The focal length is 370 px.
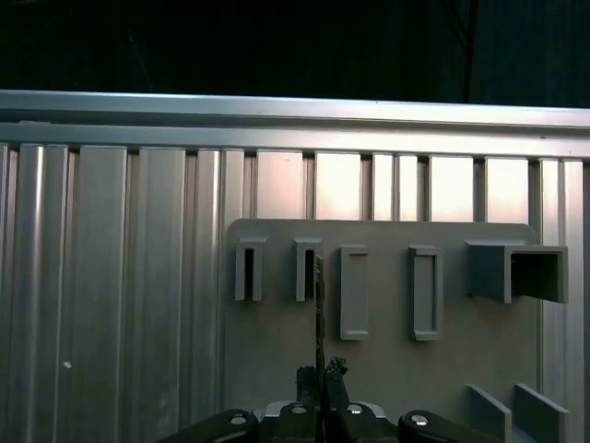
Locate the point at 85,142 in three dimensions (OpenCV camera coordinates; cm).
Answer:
(-13.9, -5.6, 24.2)

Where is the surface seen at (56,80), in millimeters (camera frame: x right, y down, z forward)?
(-661, -406, 1008)

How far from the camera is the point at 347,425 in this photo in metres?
0.110

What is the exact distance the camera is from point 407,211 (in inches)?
9.74

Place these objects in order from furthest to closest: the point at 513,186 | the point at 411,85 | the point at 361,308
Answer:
the point at 411,85 → the point at 513,186 → the point at 361,308

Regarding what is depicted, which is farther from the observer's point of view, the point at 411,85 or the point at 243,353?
the point at 411,85

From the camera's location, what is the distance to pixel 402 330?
0.239 m

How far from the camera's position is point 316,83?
41.02 inches

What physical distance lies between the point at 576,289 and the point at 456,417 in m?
0.122

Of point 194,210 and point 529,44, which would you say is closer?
point 194,210

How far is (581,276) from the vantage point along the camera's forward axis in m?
0.251

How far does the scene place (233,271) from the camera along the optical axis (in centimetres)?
23.9

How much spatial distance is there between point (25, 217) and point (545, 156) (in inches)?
14.03

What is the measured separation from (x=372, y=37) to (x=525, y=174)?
0.959m

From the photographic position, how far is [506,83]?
42.58 inches

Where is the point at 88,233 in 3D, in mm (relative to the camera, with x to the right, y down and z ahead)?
(-135, 5, 240)

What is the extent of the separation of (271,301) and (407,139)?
0.142 m

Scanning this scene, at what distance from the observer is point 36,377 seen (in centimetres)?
23.6

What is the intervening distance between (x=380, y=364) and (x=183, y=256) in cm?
14.7

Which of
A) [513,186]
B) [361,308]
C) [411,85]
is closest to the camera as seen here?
[361,308]

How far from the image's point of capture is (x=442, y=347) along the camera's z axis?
240mm

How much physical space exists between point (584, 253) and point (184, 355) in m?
0.283
